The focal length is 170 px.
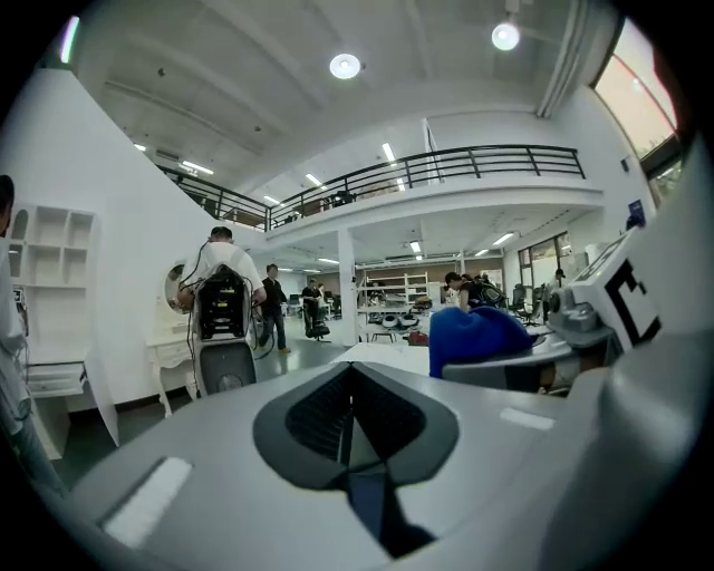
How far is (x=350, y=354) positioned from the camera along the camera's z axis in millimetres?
1026

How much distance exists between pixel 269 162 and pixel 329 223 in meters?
3.39

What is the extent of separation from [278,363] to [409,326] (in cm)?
233.1

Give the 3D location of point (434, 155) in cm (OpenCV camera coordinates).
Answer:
(154.9, -243.6, 257.4)

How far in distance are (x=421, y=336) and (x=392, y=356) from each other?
1.53 meters

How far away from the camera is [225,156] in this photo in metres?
3.91

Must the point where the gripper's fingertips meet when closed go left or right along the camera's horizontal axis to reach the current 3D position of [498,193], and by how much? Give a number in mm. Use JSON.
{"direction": "right", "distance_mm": 2348}

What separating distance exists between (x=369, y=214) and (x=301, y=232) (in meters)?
1.59

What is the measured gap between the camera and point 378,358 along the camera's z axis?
0.93 metres

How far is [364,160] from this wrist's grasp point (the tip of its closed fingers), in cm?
650.4

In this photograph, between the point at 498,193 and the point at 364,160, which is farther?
the point at 364,160

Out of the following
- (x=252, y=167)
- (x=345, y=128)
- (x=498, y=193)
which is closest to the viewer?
(x=498, y=193)

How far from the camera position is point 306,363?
2505 mm

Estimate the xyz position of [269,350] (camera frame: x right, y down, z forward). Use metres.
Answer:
(-1.659, 1.348, 2.995)

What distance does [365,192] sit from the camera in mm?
3153

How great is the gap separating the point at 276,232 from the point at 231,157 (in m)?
3.59

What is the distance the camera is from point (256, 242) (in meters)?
3.90

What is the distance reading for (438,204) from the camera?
2.46m

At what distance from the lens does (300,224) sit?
3.50 metres

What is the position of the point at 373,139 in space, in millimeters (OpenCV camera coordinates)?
(600, -4335, 4169)

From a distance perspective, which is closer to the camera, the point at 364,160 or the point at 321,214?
the point at 321,214

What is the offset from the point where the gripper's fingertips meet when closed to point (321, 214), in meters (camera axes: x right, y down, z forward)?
(-0.655, -1.456, 3.171)

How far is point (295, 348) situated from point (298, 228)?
8.507ft

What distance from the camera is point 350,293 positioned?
3.15 meters

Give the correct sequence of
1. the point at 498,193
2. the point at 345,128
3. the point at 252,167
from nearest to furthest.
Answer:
the point at 498,193 → the point at 345,128 → the point at 252,167

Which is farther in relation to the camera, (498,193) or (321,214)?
(321,214)
